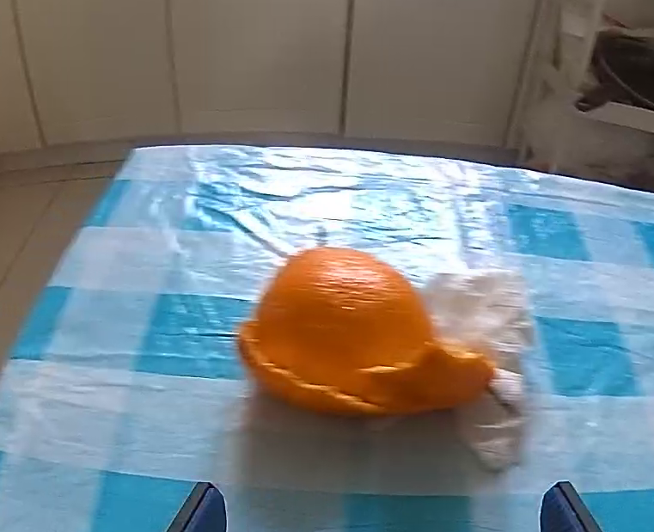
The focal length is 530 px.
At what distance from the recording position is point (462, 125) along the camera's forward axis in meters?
1.11

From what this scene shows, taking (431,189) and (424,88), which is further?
(424,88)

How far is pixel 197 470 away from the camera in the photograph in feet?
0.70

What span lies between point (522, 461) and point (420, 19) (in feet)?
3.09

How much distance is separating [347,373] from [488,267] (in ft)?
0.47

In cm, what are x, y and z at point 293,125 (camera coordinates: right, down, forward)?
(-7.7, -30.9, 114.0)

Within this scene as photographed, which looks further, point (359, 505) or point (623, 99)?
point (623, 99)

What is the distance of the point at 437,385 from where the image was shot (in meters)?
0.20

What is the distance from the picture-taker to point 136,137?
1.17 metres

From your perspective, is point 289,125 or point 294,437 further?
point 289,125

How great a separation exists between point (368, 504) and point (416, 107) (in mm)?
1004

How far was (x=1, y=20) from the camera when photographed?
933 mm

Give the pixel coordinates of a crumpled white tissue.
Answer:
[491, 345]

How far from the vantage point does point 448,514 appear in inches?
7.92

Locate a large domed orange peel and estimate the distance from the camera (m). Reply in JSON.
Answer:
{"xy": [349, 333], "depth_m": 0.225}

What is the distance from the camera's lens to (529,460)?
0.722 feet

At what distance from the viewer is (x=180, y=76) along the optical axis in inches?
42.04

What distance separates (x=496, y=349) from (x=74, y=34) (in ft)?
3.68

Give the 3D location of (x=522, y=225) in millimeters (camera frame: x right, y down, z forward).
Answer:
(135, -31, 354)
